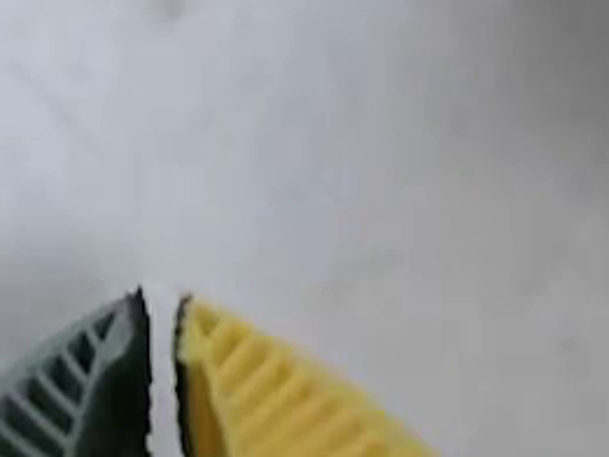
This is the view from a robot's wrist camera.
Question: How far from the camera would you say the surface at x=283, y=43 is?
Answer: The depth is 15.4 centimetres.

Question: What's the depth to the surface at x=358, y=306?
Answer: Around 15.2 centimetres.

Question: What's the distance to the surface at x=554, y=406 from the camera position?
Answer: 15.2 centimetres from the camera.

Question: Using depth, how far is the surface at x=358, y=92 from the surface at x=283, y=43?
Answer: Looks like 1.3 centimetres.

Question: How far back from the lens is the surface at x=358, y=92?
Answer: About 15.4 centimetres.

Question: depth from camera for the surface at x=442, y=106
Answer: Roughly 15.5 centimetres from the viewpoint.

